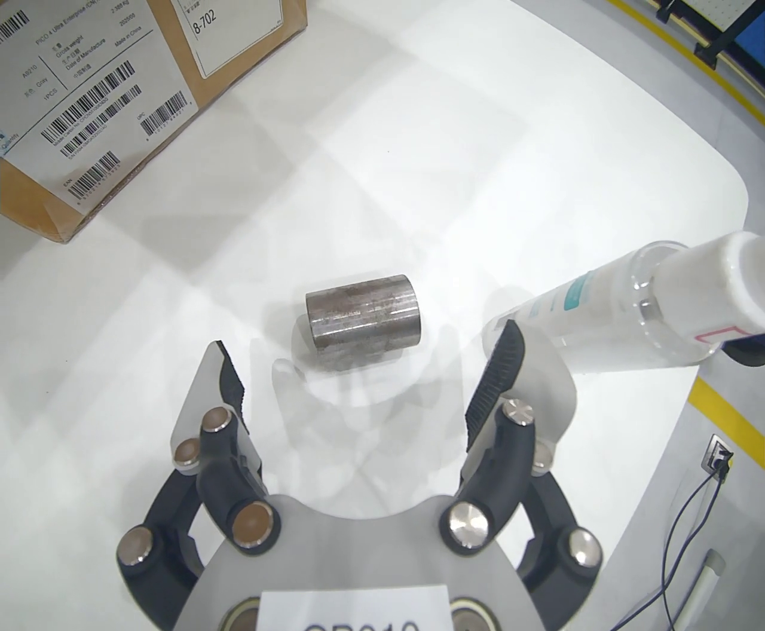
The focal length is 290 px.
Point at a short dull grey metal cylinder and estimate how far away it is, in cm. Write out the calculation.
Position in the image: (364, 326)
Opposite edges: (311, 329), (418, 308)
Span in the image = √((418 - 311)² + (329 - 308)²) = 109 px
True span ≈ 4.2 cm
Depth = focal length · true span / span in the image = 290 · 4.2 / 109 = 11.2 cm
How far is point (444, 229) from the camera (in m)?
0.176
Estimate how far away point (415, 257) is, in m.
0.172
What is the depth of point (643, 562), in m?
0.666
